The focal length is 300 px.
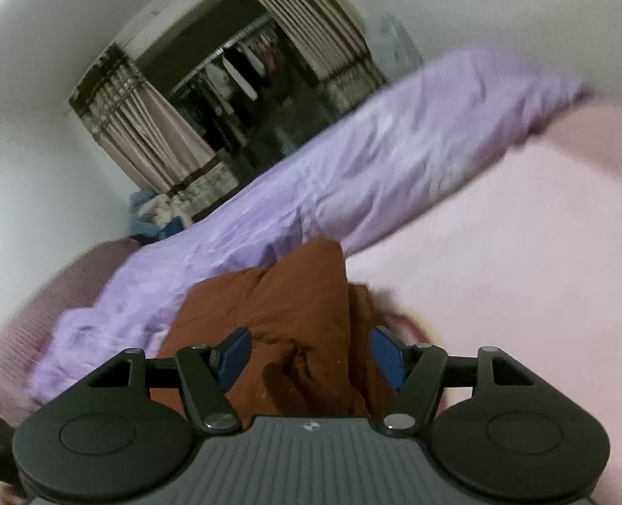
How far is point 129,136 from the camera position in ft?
7.23

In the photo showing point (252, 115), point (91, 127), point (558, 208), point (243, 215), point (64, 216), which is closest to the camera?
point (558, 208)

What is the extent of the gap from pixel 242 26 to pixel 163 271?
9.001ft

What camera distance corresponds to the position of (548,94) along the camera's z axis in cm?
31.9

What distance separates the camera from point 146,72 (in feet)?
7.60

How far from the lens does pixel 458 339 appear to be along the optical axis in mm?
211

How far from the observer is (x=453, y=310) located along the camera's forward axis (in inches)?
9.29

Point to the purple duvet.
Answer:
(371, 159)

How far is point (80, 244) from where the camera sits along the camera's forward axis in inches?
76.69

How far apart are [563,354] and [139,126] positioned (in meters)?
2.86

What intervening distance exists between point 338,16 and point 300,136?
1628mm

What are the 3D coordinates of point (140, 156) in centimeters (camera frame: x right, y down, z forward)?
(-148.9, -84.0, 225.8)

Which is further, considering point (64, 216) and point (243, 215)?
point (64, 216)

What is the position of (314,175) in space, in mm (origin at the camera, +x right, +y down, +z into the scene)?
(7, -156, 601)

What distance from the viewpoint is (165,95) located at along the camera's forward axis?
260.9 cm

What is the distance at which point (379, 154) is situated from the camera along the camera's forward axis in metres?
0.52

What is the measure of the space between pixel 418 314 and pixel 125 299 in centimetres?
147.1

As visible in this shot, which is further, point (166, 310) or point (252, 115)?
point (252, 115)
